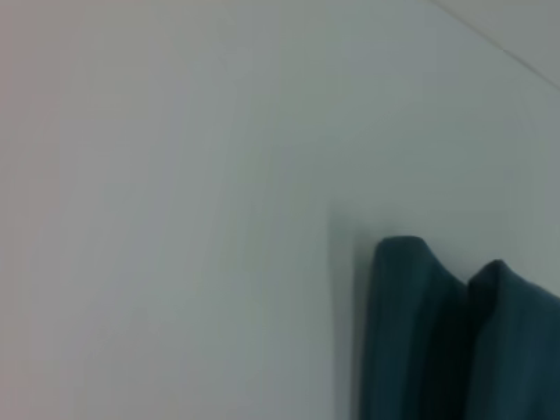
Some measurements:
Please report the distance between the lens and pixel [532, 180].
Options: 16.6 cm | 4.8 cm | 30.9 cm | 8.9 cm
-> 30.9 cm
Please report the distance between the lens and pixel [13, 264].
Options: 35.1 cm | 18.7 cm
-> 18.7 cm
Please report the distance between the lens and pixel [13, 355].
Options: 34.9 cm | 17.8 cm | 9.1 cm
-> 17.8 cm
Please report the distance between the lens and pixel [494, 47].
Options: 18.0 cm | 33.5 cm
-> 33.5 cm
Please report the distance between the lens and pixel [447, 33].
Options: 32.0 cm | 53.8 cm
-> 32.0 cm
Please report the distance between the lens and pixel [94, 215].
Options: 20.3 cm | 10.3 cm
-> 20.3 cm
